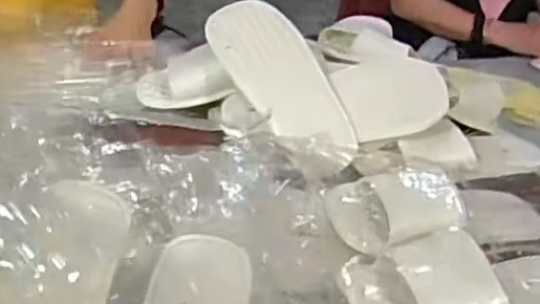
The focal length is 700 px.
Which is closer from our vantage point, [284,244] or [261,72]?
[284,244]

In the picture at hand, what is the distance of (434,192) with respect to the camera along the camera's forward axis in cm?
70.1

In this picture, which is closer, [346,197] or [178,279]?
[178,279]

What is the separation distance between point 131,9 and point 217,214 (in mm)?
601

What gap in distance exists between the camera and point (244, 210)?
0.645 meters

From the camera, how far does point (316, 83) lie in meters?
0.868

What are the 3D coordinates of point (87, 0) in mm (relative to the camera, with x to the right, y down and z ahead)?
(-334, -277, 1274)

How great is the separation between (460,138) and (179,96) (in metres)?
0.358

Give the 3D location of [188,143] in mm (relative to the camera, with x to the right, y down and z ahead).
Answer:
(-82, -9, 700)

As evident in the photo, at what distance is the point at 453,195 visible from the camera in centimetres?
70.6

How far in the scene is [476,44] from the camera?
1643mm

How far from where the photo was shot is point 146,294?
1.805 ft

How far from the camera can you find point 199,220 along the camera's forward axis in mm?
629

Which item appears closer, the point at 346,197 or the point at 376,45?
the point at 346,197

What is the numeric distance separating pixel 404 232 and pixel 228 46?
34.3 centimetres

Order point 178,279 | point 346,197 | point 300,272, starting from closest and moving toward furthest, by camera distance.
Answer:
point 178,279
point 300,272
point 346,197

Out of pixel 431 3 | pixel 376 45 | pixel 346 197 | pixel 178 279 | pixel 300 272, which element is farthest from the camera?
pixel 431 3

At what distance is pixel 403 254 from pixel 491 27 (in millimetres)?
1132

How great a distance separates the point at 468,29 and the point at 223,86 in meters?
0.940

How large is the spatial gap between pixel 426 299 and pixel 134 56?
2.043 ft

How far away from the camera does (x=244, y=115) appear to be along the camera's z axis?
2.913 feet

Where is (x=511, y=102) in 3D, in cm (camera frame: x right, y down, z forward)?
(48.9, -10.1, 142.8)

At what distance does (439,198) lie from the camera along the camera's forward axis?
27.31 inches
